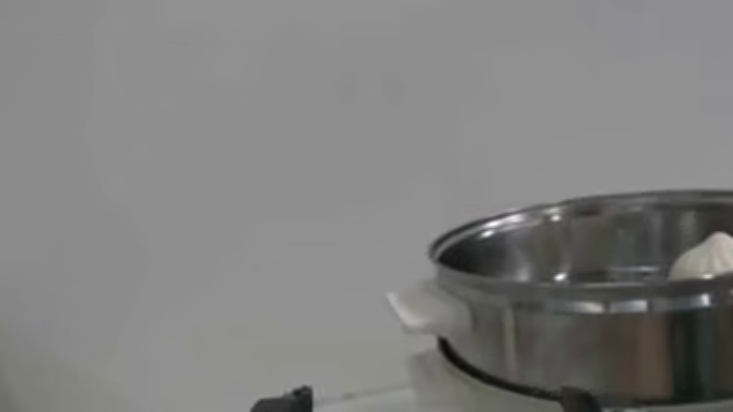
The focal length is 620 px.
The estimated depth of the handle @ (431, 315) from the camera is 41.6 centimeters.
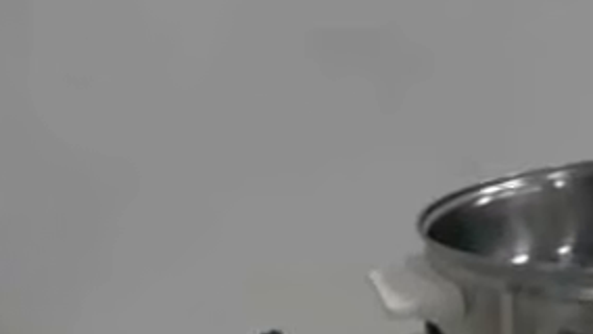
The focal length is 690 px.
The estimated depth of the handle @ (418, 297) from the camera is 40.5 centimeters.
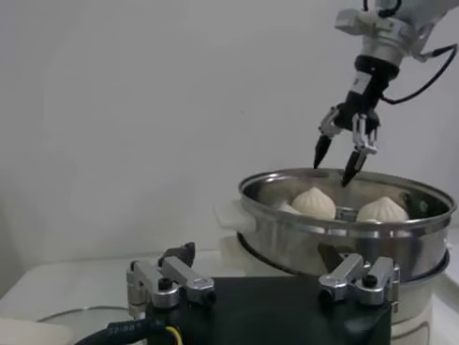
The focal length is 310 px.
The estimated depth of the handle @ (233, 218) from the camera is 40.0 centimeters.
